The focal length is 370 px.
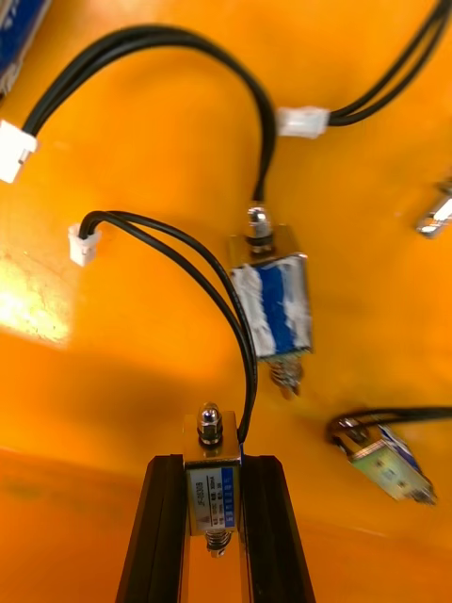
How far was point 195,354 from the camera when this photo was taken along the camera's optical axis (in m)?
0.107

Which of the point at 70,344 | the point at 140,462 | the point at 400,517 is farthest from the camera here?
the point at 400,517

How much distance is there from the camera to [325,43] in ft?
0.226

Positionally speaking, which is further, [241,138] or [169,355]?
[169,355]

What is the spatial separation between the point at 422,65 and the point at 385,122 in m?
0.011

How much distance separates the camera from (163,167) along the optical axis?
7.9 cm

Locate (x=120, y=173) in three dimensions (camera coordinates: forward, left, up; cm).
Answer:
(8.0, 2.1, 2.6)

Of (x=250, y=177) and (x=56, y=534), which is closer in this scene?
(x=250, y=177)

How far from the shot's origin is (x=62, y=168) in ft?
0.257

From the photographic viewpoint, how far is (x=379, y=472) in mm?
115

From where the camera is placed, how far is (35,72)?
2.71 inches

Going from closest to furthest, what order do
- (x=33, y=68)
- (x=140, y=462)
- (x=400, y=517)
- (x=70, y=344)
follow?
1. (x=33, y=68)
2. (x=70, y=344)
3. (x=140, y=462)
4. (x=400, y=517)

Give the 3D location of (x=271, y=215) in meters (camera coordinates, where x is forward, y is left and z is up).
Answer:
(0.086, -0.013, 0.018)

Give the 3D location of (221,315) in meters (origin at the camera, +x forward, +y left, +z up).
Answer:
(0.100, -0.001, -0.006)

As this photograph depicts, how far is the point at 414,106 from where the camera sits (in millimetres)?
75

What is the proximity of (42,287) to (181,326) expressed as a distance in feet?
0.121

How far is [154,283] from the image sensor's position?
94 mm

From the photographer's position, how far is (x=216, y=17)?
0.066 m

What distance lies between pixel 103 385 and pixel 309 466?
3.20 inches

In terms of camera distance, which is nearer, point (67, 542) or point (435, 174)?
point (435, 174)

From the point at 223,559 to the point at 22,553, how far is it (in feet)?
0.216

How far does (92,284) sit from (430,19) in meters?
0.089

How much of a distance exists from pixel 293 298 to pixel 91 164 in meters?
0.052
